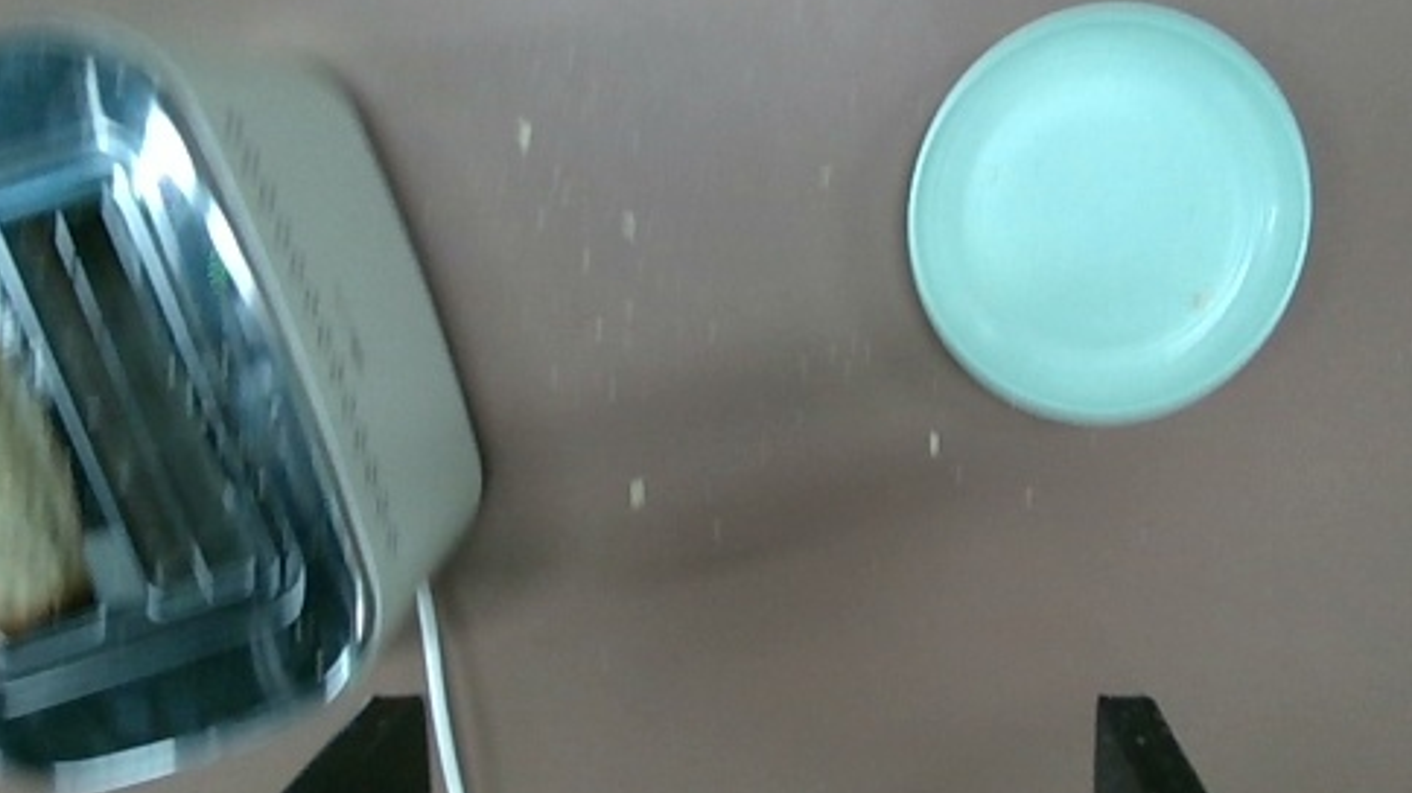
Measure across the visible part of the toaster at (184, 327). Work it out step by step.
Real span ≈ 24.1 cm
Edges: (167, 47), (211, 754)
Apparent span = √((211 − 167)² + (754 − 47)²) = 708 px
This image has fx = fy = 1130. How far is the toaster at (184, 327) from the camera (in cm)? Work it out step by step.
Depth = focal length × real span ÷ apparent span = 1130 × 24.1 ÷ 708 = 38.5 cm
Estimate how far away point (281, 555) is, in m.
0.378
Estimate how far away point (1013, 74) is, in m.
0.541
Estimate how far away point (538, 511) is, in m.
0.565
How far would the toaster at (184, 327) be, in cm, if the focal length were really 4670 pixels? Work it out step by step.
Depth = focal length × real span ÷ apparent span = 4670 × 24.1 ÷ 708 = 159.0 cm
